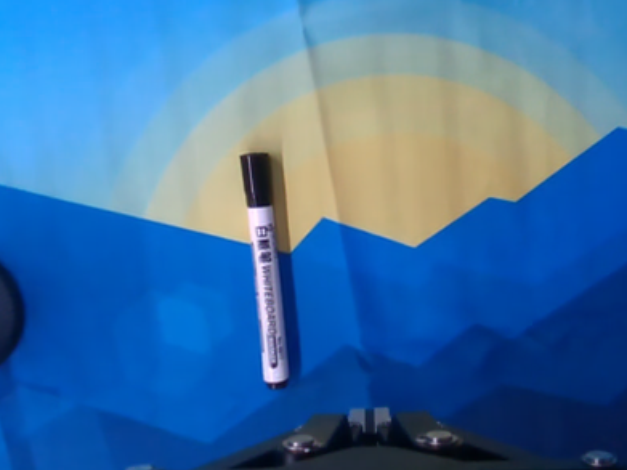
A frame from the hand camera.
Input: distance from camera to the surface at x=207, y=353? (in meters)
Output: 0.453 meters
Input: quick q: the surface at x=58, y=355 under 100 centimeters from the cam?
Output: Yes
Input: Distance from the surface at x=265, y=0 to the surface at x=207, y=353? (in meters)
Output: 0.213 meters
